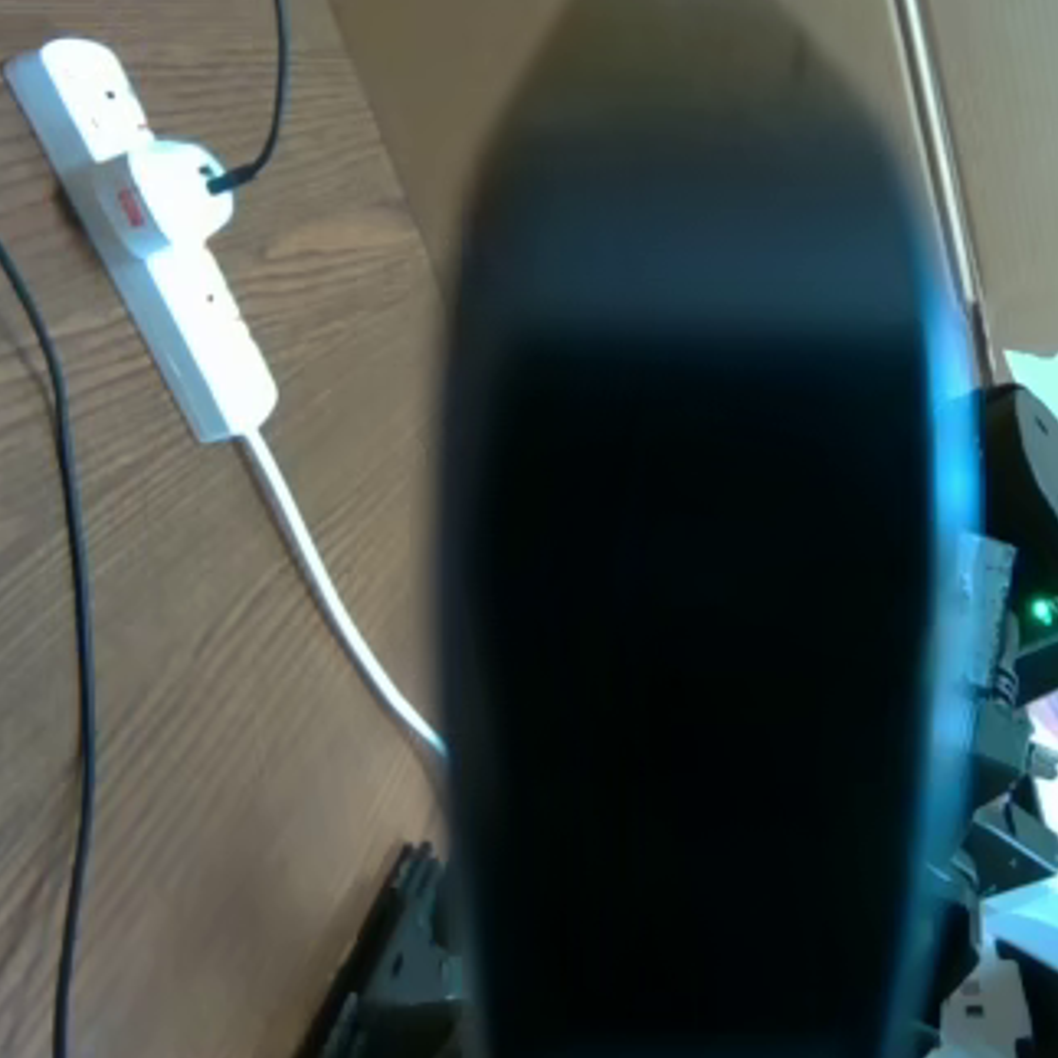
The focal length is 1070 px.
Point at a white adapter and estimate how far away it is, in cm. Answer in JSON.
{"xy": [152, 211], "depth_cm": 50.7}
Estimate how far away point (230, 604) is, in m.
0.58
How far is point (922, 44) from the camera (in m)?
0.82
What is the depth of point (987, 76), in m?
0.83
